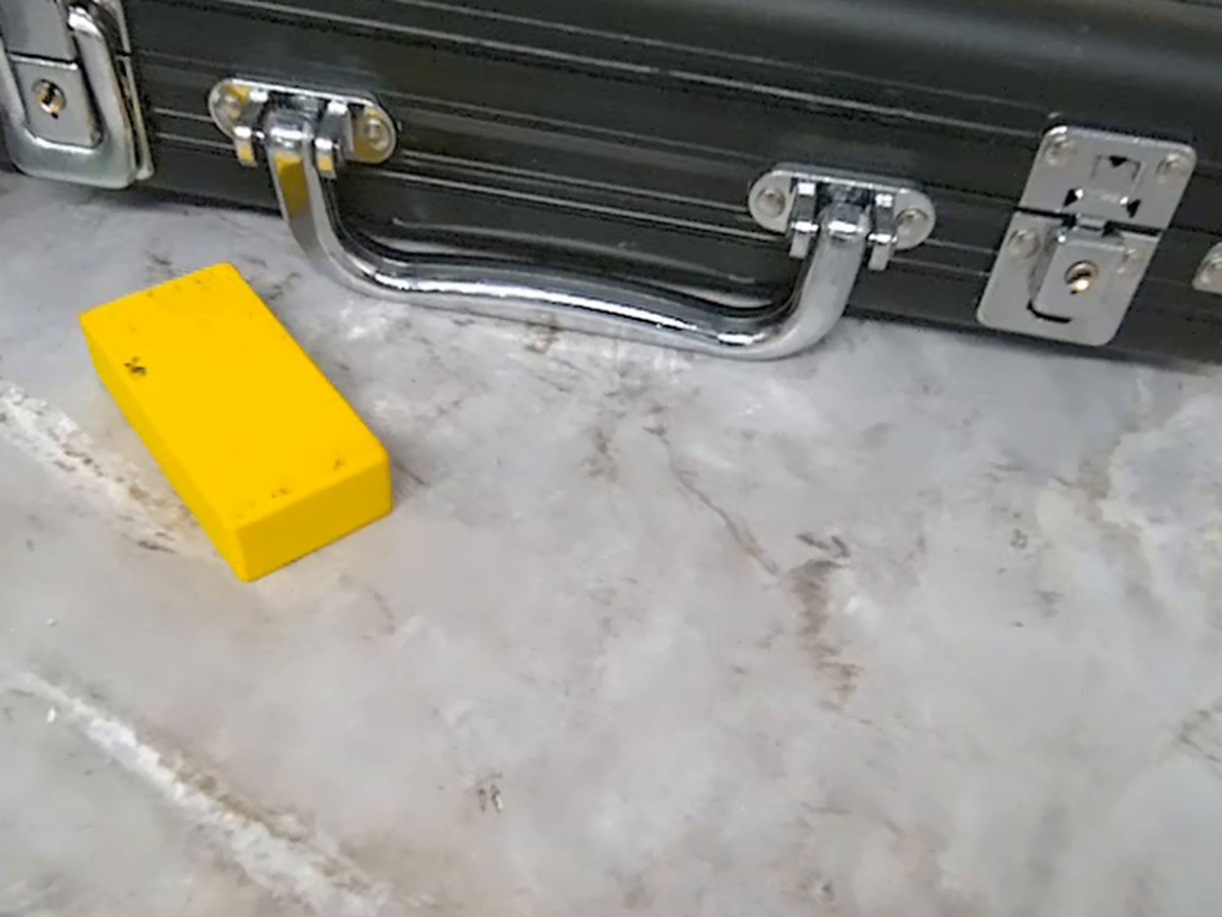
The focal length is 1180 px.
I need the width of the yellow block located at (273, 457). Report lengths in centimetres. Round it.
Maybe 3 centimetres.
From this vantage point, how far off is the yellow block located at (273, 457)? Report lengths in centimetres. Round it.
20 centimetres, roughly.
